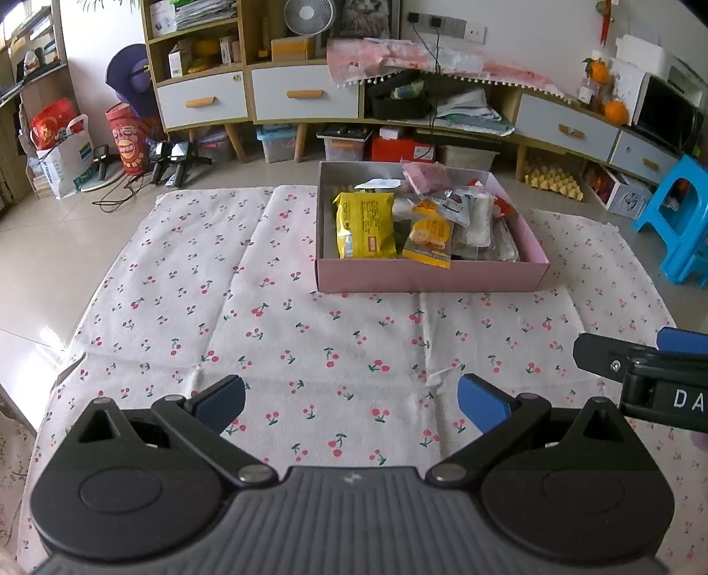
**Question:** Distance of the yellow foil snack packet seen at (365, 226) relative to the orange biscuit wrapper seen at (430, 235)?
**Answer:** 6.3 cm.

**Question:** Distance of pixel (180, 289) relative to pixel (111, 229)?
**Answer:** 95.6 cm.

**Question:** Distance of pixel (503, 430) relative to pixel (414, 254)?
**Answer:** 23.6 cm.

